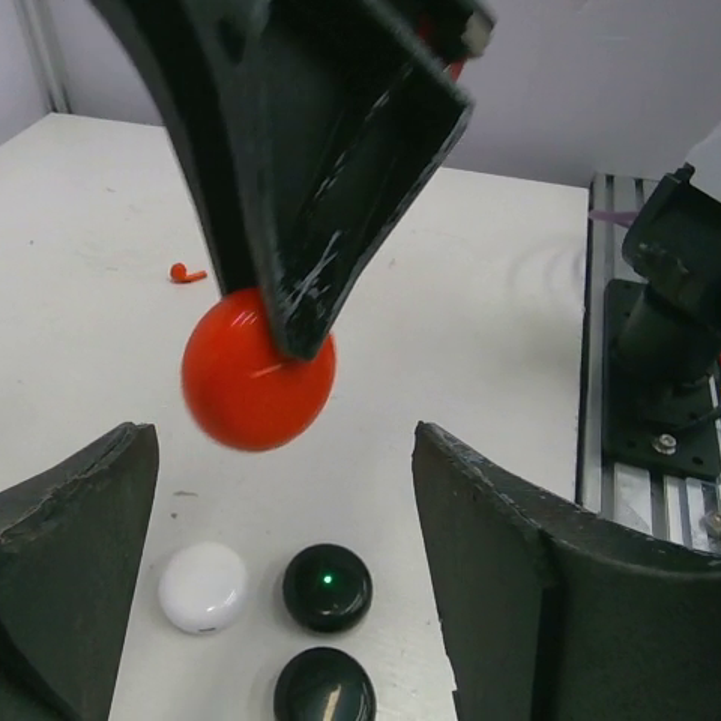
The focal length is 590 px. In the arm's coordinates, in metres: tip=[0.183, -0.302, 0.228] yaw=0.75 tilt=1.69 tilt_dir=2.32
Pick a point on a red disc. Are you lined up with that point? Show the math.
Red disc: pixel (253, 397)
Spot straight below the gripper: (297, 693)
Offset right in the image ≈ -0.008 m
Offset up in the image ≈ 0.015 m
Image right, in the arm's axes = (cos(yaw), sin(yaw)) = (cos(0.75), sin(0.75)) = (0.732, 0.682)
Image up, in the arm's axes = (-sin(yaw), cos(yaw)) = (-0.682, 0.732)
Move = offset right · image right + offset up · image up = -0.008 · (0.732, 0.682) + 0.015 · (-0.682, 0.732) = (-0.016, 0.006) m
Target = tip + move = (0.183, -0.302) + (-0.016, 0.006) = (0.167, -0.296) m
Distance to move = √((-0.016)² + 0.006²) = 0.017 m
Lined up (within 0.02 m)? 0.017 < 0.02, so yes
